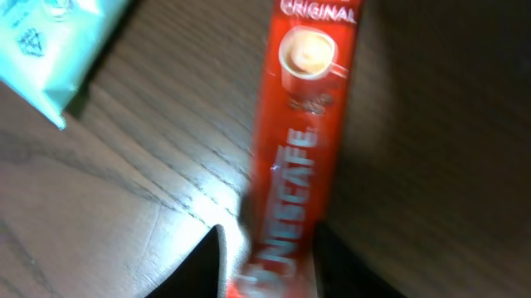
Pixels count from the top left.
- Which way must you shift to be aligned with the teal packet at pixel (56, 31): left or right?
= left
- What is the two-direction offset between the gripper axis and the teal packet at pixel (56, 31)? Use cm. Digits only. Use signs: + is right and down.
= -7.1, -6.9
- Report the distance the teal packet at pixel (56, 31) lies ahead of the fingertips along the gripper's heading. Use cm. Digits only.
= 2.8
